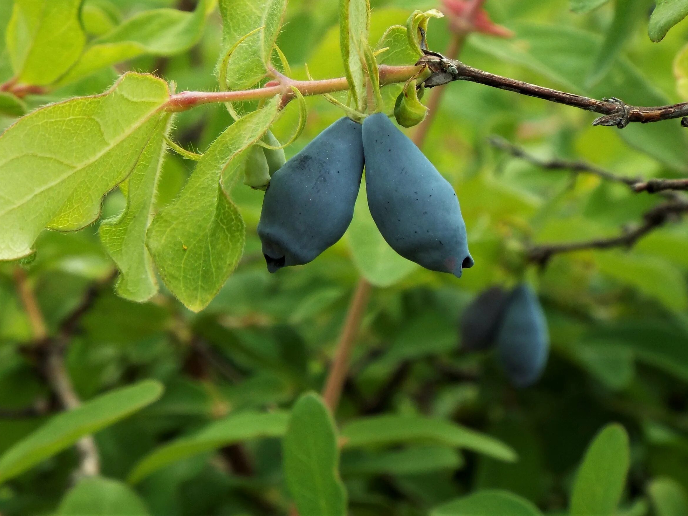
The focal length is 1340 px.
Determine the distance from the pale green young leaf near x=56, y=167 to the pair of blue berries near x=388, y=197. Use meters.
Best guess: 0.035 meters.
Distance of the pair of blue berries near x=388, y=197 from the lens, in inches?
5.7 inches, roughly.
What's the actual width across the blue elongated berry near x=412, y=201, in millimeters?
About 9 millimeters, judging by the image.
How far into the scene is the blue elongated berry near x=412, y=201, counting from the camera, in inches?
5.6 inches, roughly.
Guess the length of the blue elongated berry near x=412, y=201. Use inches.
Estimated 0.8 inches.
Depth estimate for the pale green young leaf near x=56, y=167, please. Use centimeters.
Approximately 14.1 centimeters.
